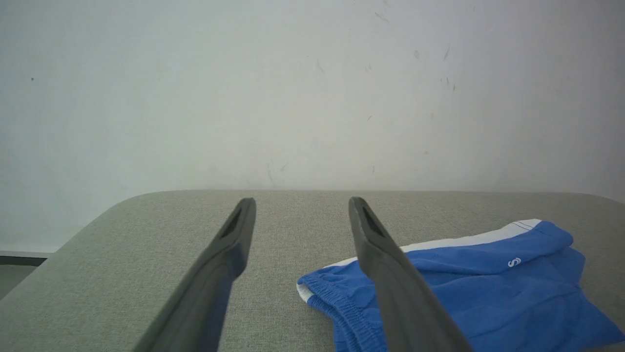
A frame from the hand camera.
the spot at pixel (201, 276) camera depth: 68 millimetres
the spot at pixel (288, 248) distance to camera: 308 millimetres
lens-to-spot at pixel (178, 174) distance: 617 millimetres
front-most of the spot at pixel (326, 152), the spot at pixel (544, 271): the spot at pixel (544, 271)
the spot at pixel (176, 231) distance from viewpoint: 350 millimetres
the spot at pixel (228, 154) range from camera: 595 millimetres
